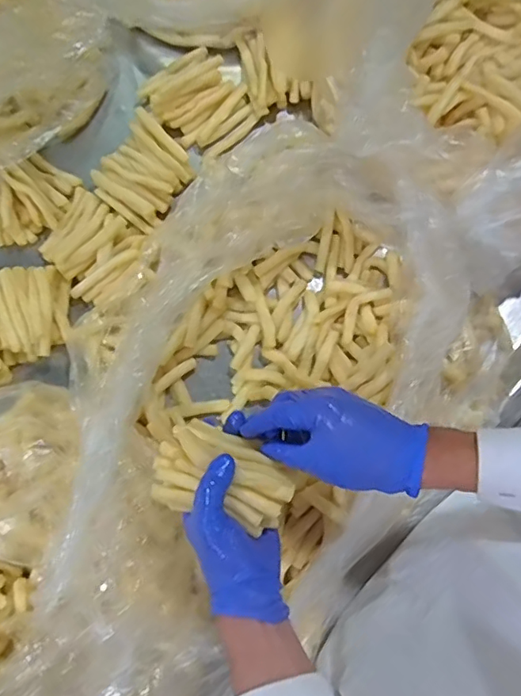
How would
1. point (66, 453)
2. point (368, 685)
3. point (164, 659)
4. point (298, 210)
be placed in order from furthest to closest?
point (298, 210) > point (66, 453) > point (164, 659) > point (368, 685)

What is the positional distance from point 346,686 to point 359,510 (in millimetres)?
156

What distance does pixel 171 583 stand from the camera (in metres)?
0.53

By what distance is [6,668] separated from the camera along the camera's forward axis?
49.9 centimetres

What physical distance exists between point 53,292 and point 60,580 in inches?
12.70

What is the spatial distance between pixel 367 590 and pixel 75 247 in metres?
0.49

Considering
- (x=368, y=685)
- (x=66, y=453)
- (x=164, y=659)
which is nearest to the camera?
(x=368, y=685)

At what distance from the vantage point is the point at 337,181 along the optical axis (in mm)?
597

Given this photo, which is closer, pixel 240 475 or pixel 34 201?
pixel 240 475

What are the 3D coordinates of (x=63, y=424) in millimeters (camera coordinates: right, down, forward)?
(-205, 79, 566)

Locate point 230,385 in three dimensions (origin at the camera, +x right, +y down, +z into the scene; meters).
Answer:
(-0.035, 0.044, 0.638)

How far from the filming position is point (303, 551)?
1.815 ft

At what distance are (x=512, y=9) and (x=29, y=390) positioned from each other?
72.4 centimetres

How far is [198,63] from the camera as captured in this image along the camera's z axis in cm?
71.0

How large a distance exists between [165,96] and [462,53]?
37.5 cm

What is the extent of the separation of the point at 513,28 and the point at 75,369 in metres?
0.66

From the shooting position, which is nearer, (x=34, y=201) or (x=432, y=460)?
(x=432, y=460)

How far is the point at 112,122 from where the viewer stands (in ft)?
2.39

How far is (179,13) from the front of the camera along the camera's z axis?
694mm

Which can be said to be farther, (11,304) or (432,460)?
(11,304)

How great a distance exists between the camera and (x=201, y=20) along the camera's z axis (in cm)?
71.0

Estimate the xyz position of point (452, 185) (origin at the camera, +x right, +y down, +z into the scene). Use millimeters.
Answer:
(220, -186, 624)

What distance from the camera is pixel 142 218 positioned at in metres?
0.67
